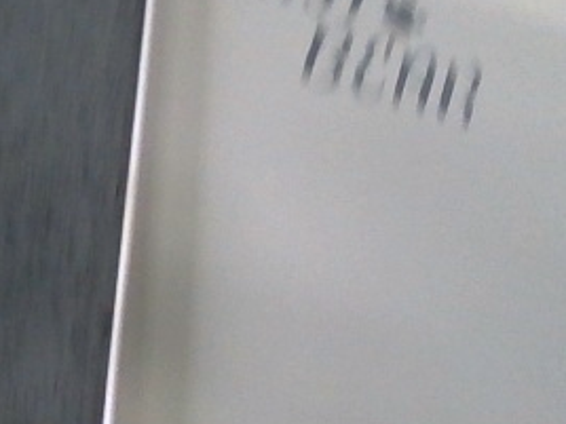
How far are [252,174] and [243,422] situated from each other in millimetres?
98

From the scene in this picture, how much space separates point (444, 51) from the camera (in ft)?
1.335

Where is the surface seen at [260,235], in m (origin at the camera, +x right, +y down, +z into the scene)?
(-0.008, 0.008, 0.294)

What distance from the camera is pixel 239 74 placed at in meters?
0.335

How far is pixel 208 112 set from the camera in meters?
0.316

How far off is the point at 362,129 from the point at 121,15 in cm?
10.6

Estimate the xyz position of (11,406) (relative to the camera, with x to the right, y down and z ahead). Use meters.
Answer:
(-0.075, 0.054, 0.222)

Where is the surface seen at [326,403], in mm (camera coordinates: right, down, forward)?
(13, 61, 265)

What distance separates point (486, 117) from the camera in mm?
399

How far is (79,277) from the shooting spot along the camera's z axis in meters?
0.254

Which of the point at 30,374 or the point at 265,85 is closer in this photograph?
the point at 30,374

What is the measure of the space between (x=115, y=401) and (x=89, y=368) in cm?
1.3

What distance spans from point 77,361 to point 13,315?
0.023m

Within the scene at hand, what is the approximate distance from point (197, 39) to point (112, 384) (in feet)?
0.495

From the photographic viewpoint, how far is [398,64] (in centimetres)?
38.7

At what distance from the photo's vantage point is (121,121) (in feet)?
0.975

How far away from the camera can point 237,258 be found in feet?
0.929

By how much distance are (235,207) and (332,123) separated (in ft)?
0.234

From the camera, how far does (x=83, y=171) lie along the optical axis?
0.277 meters

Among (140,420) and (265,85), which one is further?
(265,85)
